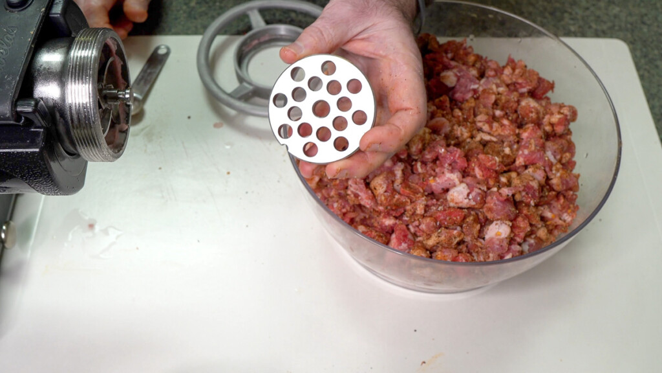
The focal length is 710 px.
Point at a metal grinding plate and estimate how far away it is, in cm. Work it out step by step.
Pixel: (322, 109)
Edge pixels: (302, 159), (341, 58)
Size in pixels = √((341 − 302)² + (159 − 58)²) = 108 px
Physical size ≈ 7.0 cm
Depth = focal length × physical size / size in pixels = 710 × 7.0 / 108 = 46.0 cm
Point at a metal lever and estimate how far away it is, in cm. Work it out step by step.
Pixel: (148, 76)
Edge pixels: (131, 114), (163, 45)
Size in pixels = √((163 − 131)² + (114 − 45)²) = 76 px
Physical size ≈ 6.6 cm
Depth = focal length × physical size / size in pixels = 710 × 6.6 / 76 = 61.7 cm
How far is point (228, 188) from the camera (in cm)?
56.6
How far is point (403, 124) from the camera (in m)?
0.46
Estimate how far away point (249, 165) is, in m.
0.58
